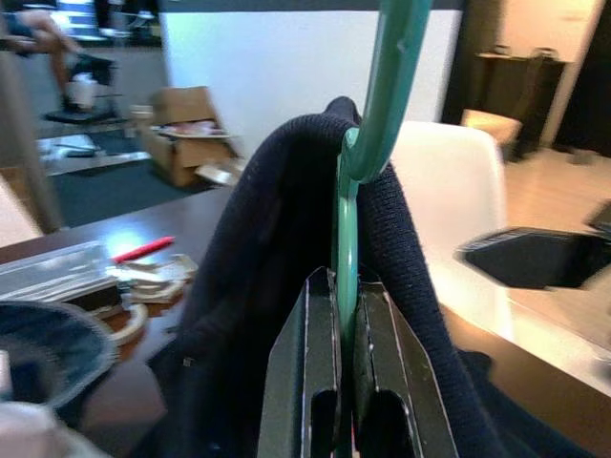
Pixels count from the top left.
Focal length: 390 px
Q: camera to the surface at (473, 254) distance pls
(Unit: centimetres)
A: It's roughly 19.1 cm from the lens.
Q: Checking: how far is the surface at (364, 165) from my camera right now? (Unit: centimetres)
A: Around 7.4 cm.
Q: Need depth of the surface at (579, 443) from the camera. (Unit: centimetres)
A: Maybe 29.6 cm.
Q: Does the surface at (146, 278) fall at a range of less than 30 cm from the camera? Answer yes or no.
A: no
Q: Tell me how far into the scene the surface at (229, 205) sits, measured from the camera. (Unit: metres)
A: About 0.125 m from the camera.
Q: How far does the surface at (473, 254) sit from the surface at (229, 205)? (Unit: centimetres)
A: approx 12.7 cm
